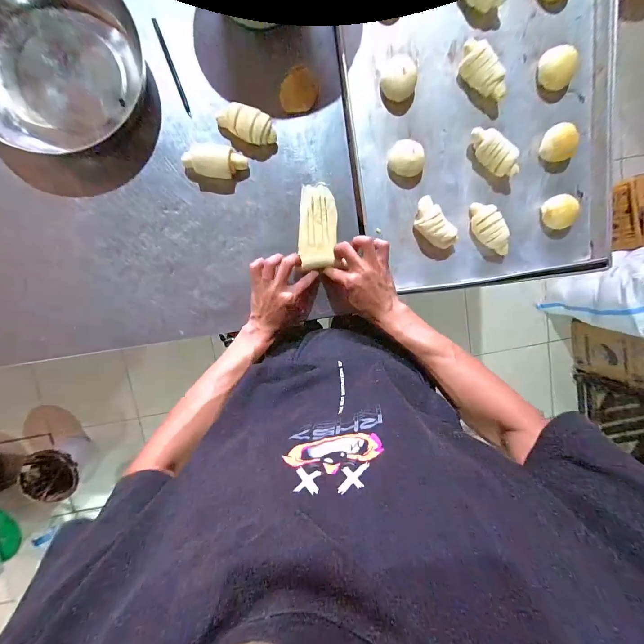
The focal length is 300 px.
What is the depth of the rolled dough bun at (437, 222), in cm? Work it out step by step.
Edge pixels: (417, 204), (455, 243)
Actual size across the view ≈ 9.0 cm
Size in pixels = √((455 - 417)² + (243 - 204)²) = 54 px
Depth = focal length × actual size / size in pixels = 300 × 9.0 / 54 = 50.0 cm
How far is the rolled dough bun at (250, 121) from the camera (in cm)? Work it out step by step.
Edge pixels: (217, 114), (276, 141)
Actual size across the view ≈ 10.2 cm
Size in pixels = √((276 - 217)² + (141 - 114)²) = 65 px
Depth = focal length × actual size / size in pixels = 300 × 10.2 / 65 = 47.1 cm
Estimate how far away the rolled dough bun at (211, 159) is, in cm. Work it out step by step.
Edge pixels: (181, 157), (249, 167)
Actual size across the view ≈ 10.9 cm
Size in pixels = √((249 - 181)² + (167 - 157)²) = 69 px
Depth = focal length × actual size / size in pixels = 300 × 10.9 / 69 = 47.4 cm
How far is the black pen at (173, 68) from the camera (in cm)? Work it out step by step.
Edge pixels: (152, 17), (190, 116)
Actual size across the view ≈ 16.7 cm
Size in pixels = √((190 - 152)² + (116 - 17)²) = 106 px
Depth = focal length × actual size / size in pixels = 300 × 16.7 / 106 = 47.3 cm
